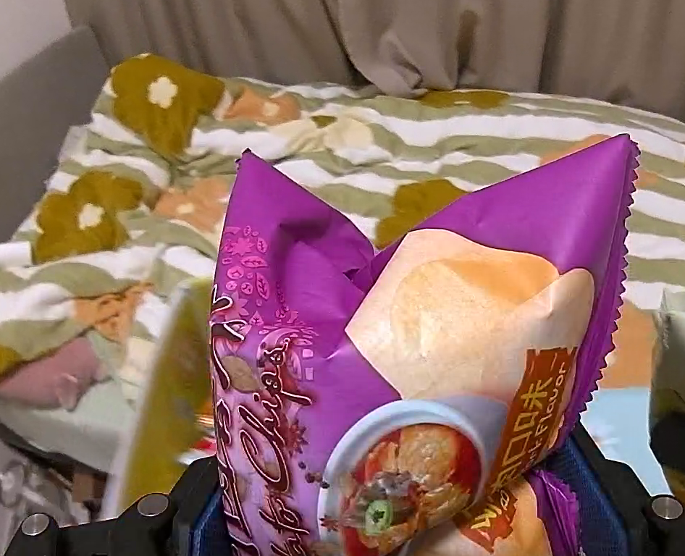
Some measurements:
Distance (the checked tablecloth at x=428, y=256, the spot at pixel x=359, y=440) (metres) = not in view
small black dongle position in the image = small black dongle not visible
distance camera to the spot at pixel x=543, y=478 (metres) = 0.08
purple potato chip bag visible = Y
